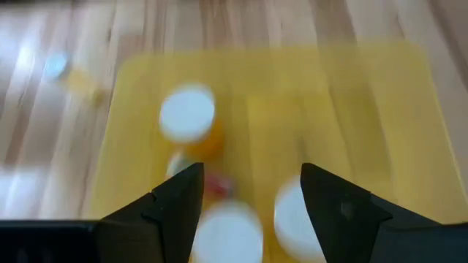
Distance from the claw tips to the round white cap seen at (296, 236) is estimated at 6 cm.
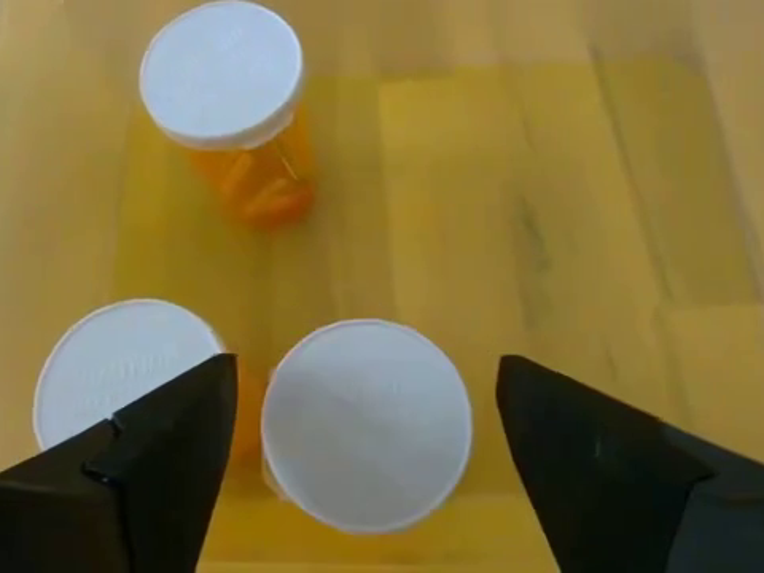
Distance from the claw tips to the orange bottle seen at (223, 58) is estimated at 9 cm.
